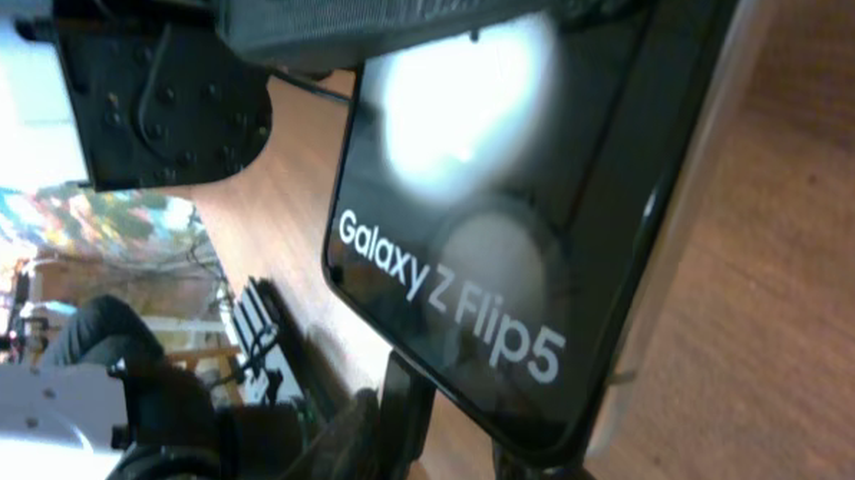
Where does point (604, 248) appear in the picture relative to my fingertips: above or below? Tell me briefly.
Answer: In the picture, point (604, 248) is above the fingertips.
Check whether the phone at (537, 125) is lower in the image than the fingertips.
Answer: No.
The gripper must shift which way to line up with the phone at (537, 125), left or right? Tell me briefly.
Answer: Right, judging by the image.
